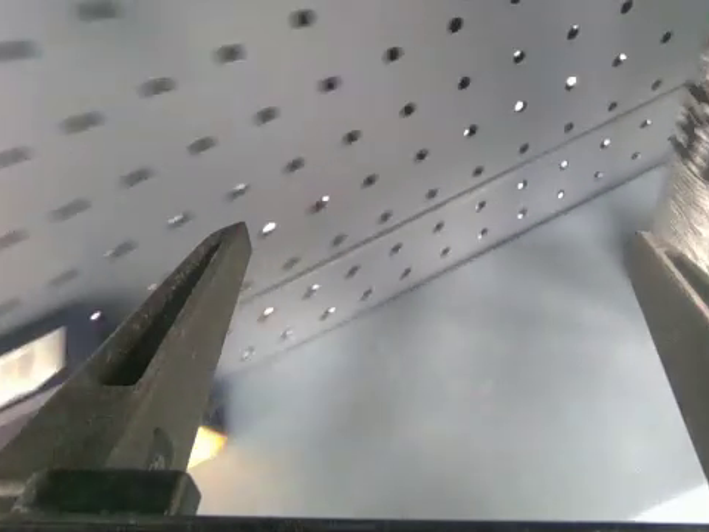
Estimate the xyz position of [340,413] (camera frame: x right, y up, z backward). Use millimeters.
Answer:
(-6, -77, -255)

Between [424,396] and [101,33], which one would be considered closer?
[101,33]

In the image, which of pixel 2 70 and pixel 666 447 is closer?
pixel 2 70

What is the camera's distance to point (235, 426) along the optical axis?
267 millimetres

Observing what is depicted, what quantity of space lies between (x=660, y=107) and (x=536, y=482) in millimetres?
201

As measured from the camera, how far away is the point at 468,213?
0.251 meters

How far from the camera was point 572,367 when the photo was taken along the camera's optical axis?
233 mm

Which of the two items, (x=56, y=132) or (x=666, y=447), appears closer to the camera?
(x=56, y=132)

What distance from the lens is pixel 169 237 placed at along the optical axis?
0.650 ft

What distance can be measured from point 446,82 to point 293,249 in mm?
99

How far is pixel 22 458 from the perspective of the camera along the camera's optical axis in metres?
0.072

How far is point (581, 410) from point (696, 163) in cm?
12.5

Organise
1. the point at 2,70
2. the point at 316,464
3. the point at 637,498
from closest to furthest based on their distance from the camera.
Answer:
the point at 2,70 < the point at 637,498 < the point at 316,464

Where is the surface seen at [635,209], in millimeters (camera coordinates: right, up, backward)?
(166, 34, -270)

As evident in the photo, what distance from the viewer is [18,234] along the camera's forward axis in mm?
175

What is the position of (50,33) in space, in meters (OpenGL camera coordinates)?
(-0.079, 0.061, -0.135)

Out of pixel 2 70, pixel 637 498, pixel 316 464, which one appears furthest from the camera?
pixel 316 464

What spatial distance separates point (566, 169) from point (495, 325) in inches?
3.66

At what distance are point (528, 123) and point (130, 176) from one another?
167 millimetres

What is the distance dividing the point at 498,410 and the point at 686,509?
86mm

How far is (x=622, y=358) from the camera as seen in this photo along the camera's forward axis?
22.7cm

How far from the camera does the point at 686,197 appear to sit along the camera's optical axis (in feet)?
0.538

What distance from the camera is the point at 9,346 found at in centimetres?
20.0
